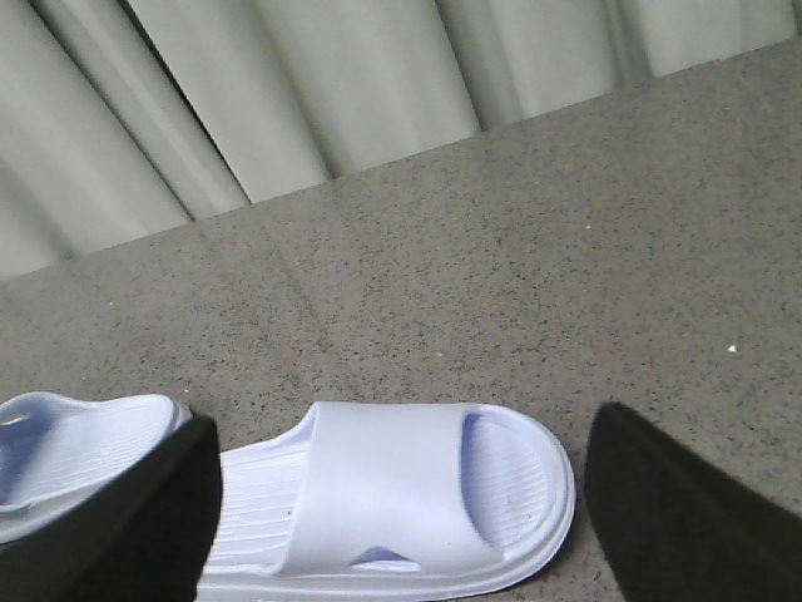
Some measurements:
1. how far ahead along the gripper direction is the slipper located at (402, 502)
5.1 inches
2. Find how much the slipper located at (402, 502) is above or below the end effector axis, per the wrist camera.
4.7 inches down
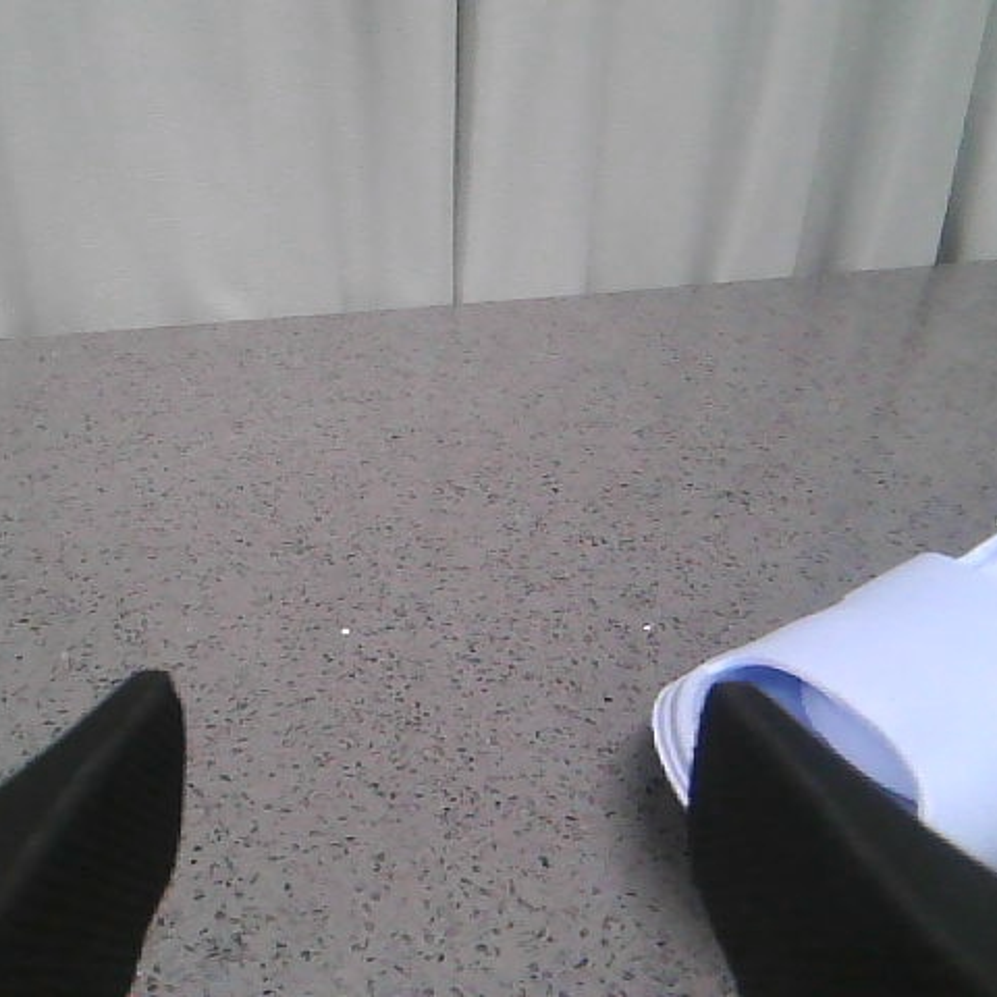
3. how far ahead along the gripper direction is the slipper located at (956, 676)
5.3 inches
